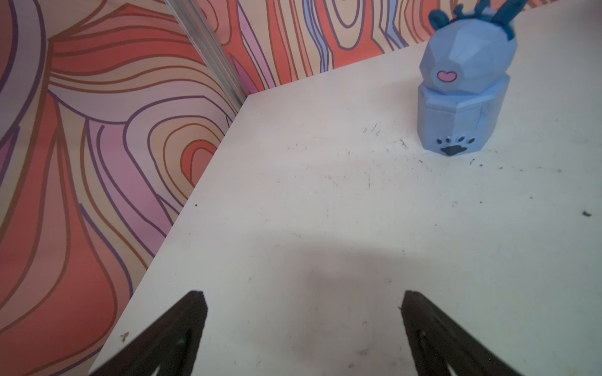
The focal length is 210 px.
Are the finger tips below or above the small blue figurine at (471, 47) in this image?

below

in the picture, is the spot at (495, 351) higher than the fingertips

no

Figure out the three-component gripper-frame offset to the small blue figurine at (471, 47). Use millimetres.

right by 114, then up by 102, then forward by 103

